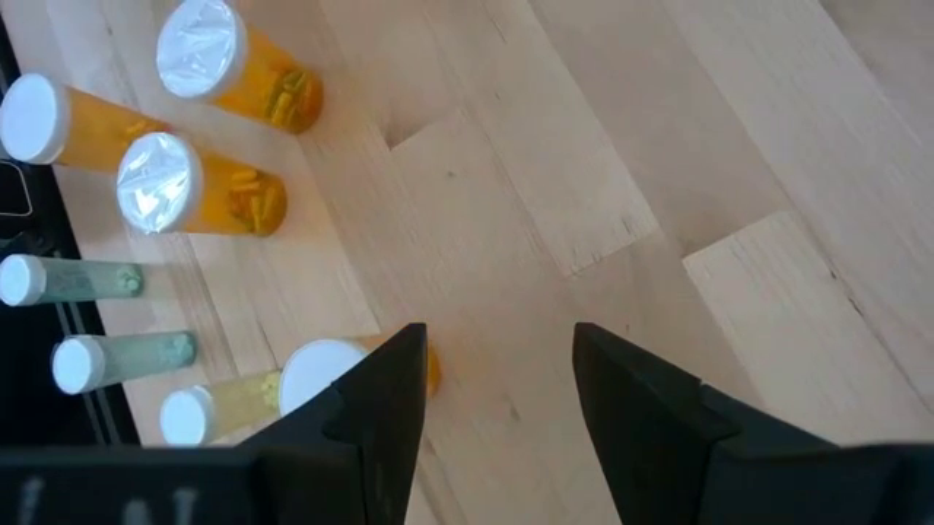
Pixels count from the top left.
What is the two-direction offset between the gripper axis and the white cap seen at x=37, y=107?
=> 22.4 centimeters to the left, 4.7 centimeters up.
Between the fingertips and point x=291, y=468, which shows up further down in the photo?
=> Point x=291, y=468.
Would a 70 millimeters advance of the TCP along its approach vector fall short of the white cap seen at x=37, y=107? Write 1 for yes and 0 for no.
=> 1
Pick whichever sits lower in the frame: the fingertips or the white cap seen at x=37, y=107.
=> The fingertips.
